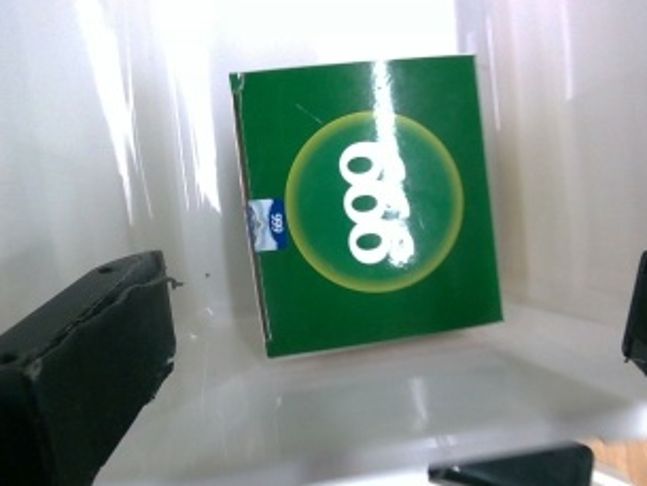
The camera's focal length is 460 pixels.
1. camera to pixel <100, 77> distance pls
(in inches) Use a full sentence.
Pixel <100, 77> appears at a camera distance of 8.0 inches.
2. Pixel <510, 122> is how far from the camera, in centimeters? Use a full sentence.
From where the picture was taken, pixel <510, 122> is about 21.6 centimeters away.
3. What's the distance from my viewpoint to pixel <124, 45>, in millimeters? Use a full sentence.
The distance between the lens and pixel <124, 45> is 206 millimeters.
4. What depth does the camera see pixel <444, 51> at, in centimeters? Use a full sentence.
The z-distance from the camera to pixel <444, 51> is 21.2 centimeters.
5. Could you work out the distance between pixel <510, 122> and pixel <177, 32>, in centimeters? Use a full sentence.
Pixel <510, 122> and pixel <177, 32> sit about 15.8 centimeters from each other.
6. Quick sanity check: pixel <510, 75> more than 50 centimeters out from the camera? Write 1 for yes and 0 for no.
0
